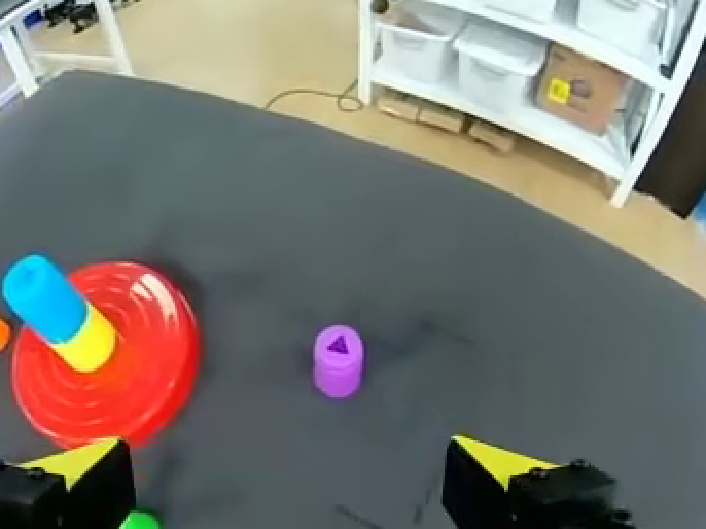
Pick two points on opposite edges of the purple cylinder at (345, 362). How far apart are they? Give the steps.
True size ≈ 3.3 cm
Endpoints: (313, 362), (365, 362)
Apparent size = 365 - 313 = 52 px
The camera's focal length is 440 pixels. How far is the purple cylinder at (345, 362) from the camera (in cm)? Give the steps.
Depth = focal length × true size / apparent size = 440 × 3.3 / 52 = 27.9 cm
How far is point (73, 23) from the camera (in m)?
2.765
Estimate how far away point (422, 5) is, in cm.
129.9
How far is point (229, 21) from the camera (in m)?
2.274
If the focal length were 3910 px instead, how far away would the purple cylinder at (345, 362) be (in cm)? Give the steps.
Depth = focal length × true size / apparent size = 3910 × 3.3 / 52 = 248.1 cm
